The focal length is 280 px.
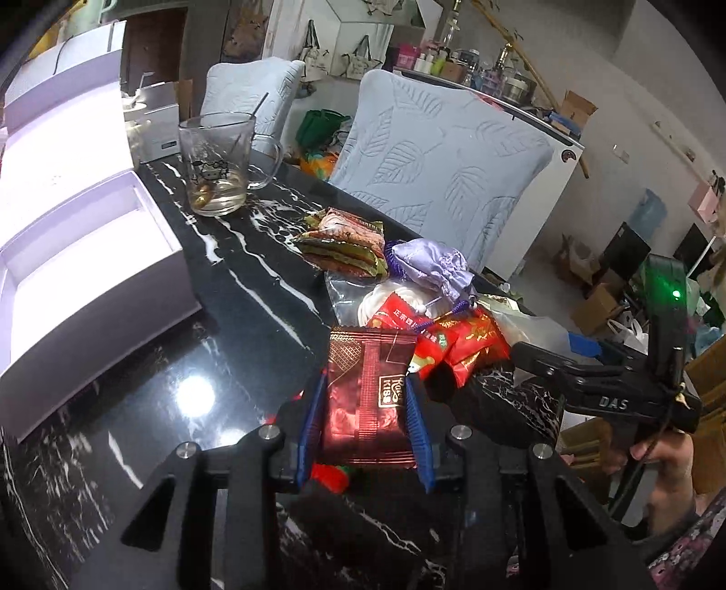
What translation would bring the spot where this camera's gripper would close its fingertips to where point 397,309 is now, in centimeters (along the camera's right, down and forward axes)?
(2.7, -3.2, 7.1)

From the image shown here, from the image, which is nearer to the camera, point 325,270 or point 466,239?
point 325,270

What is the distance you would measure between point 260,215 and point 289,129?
2.062 meters

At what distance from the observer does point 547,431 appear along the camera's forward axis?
0.178 meters

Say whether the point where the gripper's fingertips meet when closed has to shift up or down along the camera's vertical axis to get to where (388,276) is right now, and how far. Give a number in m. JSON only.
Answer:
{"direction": "up", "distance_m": 0.058}

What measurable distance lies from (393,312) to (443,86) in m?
1.613

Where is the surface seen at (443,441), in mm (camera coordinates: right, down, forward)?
(25, 41, 76)

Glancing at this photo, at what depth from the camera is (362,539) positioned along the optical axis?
0.370ft

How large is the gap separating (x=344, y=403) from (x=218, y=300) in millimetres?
146

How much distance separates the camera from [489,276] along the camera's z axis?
5.070 feet

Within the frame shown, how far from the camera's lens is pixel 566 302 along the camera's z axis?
1703mm

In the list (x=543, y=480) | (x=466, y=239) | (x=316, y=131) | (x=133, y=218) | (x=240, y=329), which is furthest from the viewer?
(x=316, y=131)

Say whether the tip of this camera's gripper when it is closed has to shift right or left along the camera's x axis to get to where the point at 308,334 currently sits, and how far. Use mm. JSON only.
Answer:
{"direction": "left", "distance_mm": 38}

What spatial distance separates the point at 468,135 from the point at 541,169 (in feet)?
0.542

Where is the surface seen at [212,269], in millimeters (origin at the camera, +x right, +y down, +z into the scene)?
(-133, -33, 222)

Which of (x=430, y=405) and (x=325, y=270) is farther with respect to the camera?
(x=325, y=270)

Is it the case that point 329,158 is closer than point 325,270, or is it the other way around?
point 325,270

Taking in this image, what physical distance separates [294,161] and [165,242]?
214.5cm

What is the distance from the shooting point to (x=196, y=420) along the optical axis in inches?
5.42

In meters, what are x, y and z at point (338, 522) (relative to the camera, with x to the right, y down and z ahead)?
(-0.012, 0.117, 0.118)

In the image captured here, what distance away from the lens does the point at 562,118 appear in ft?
2.762

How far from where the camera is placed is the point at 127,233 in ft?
0.727

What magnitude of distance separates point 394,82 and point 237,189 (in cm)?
47.4

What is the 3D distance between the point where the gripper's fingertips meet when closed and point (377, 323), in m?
0.068

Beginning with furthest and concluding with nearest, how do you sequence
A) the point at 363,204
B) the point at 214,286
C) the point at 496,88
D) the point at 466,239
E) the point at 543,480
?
the point at 496,88, the point at 466,239, the point at 363,204, the point at 214,286, the point at 543,480

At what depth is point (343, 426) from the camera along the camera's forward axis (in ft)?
0.345

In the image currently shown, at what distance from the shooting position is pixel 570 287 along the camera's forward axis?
187.1 cm
